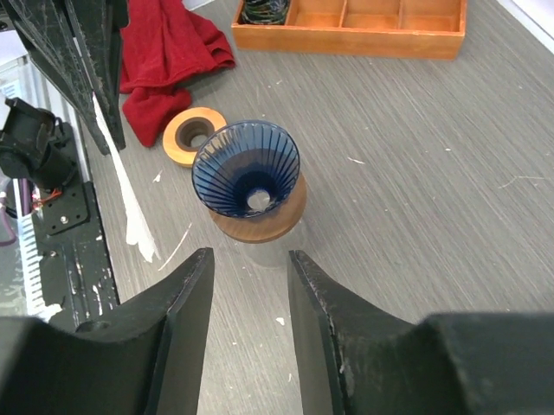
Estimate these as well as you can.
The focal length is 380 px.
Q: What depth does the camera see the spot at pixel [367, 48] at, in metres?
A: About 0.590 metres
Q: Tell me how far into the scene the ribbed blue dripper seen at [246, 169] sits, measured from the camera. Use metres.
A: About 0.373 metres
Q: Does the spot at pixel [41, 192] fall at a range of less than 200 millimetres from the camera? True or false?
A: False
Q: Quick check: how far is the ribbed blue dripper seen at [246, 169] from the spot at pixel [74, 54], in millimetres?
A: About 214 millimetres
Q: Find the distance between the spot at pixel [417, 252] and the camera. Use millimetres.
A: About 473 millimetres
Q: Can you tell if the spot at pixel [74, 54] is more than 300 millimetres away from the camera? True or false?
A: False
